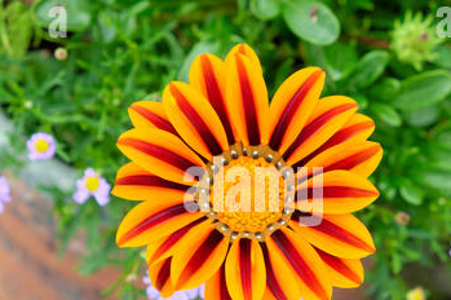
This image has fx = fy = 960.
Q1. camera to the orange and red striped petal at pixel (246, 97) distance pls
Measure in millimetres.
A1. 283 millimeters

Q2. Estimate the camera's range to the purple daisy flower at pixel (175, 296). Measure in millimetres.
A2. 323 millimeters

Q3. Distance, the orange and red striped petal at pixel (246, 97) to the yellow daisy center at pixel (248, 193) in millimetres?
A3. 30 millimeters

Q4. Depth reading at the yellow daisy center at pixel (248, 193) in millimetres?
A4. 293 millimeters

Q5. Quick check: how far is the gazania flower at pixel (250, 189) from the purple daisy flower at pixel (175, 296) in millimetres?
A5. 52 millimeters

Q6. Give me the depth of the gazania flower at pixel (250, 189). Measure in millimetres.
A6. 294 millimeters

